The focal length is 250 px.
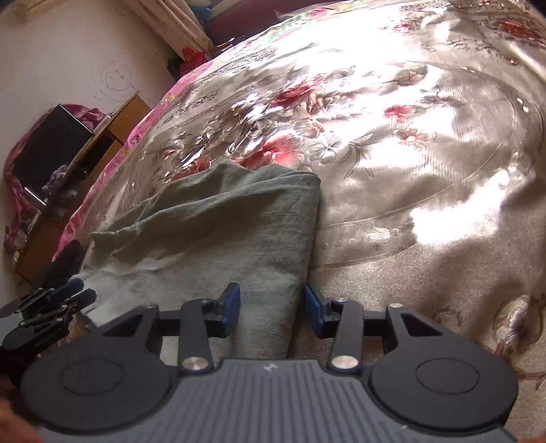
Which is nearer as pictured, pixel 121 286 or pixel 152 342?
pixel 152 342

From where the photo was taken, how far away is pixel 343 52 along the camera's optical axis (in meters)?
0.370

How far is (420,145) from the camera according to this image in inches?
7.07

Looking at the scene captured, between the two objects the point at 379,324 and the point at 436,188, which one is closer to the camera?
the point at 379,324

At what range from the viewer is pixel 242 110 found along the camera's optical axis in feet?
1.355

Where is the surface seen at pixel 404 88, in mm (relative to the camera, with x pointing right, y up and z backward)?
(157, 163, -233)

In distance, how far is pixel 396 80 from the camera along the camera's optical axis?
24.9 cm

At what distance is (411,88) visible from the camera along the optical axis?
22.7 cm

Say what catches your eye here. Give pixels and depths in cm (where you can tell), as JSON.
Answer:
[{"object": "wooden TV cabinet", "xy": [85, 153], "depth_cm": 118.8}, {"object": "black screen", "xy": [47, 143]}]

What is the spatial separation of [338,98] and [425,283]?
0.253 meters

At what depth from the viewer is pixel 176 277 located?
198mm

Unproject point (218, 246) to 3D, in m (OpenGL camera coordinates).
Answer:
(-0.039, -0.014, -0.193)

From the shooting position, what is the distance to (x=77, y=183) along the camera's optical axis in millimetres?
1214

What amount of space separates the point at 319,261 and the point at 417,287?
0.070 m

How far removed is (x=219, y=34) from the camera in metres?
1.808

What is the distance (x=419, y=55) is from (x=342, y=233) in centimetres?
32.2

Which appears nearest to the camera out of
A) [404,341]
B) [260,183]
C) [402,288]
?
[404,341]

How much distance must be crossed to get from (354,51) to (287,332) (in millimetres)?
461
